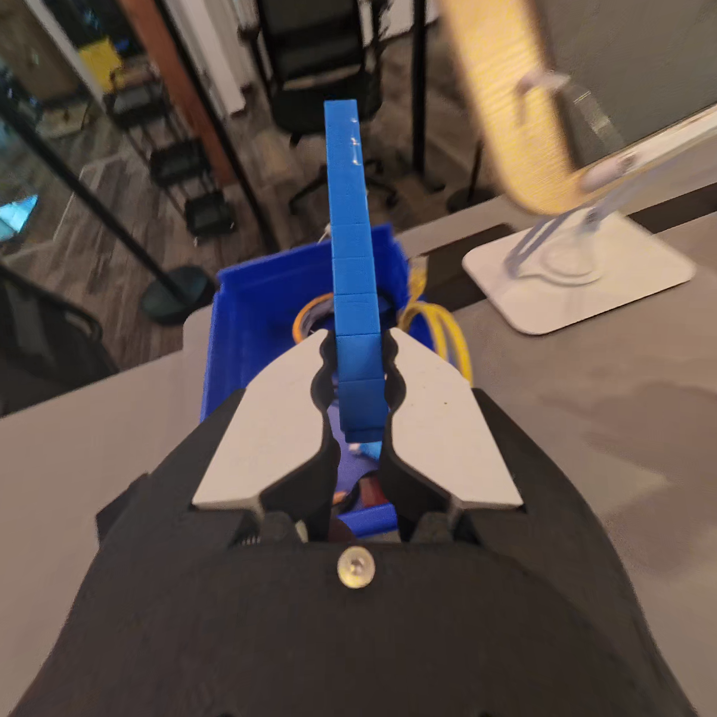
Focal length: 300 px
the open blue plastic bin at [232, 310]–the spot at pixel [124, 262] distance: 218 cm
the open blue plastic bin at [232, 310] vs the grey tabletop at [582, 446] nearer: the grey tabletop
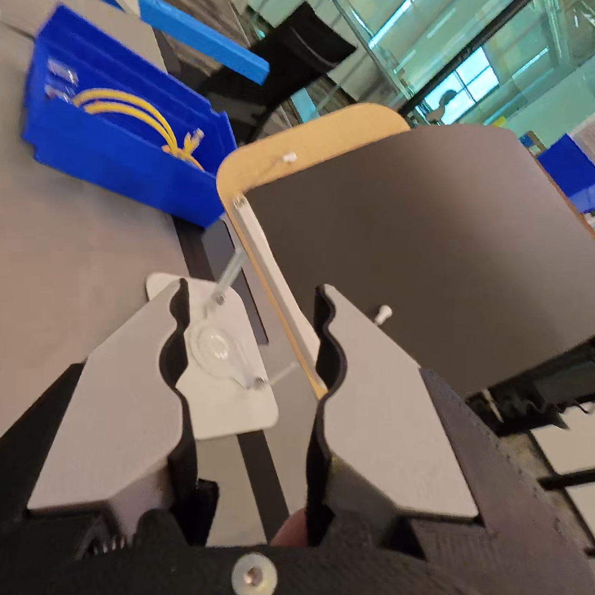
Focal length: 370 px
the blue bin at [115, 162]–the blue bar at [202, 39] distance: 18 cm
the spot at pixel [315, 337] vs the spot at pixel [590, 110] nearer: the spot at pixel [315, 337]
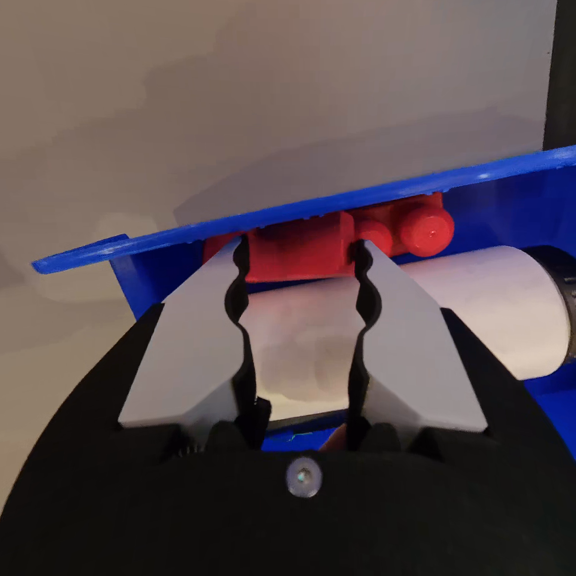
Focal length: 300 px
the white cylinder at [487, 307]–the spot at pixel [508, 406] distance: 9 cm
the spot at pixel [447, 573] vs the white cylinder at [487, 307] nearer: the spot at pixel [447, 573]
